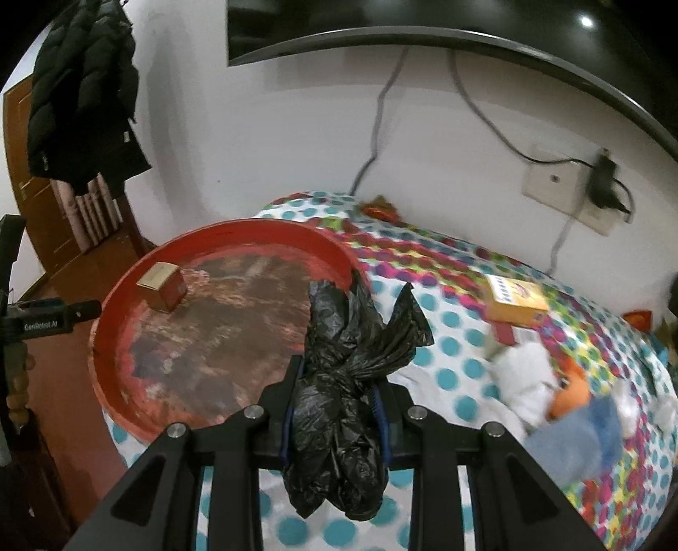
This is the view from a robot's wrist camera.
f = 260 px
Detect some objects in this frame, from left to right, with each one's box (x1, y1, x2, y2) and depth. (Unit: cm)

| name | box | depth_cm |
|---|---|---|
| red round tray | [89, 219, 367, 442] | 27.9 |
| small cardboard box | [137, 262, 187, 313] | 25.4 |
| white cloth | [478, 400, 527, 444] | 16.4 |
| yellow box | [483, 275, 549, 327] | 24.8 |
| small cardboard box | [484, 322, 541, 361] | 21.6 |
| white cloth | [491, 342, 557, 429] | 17.1 |

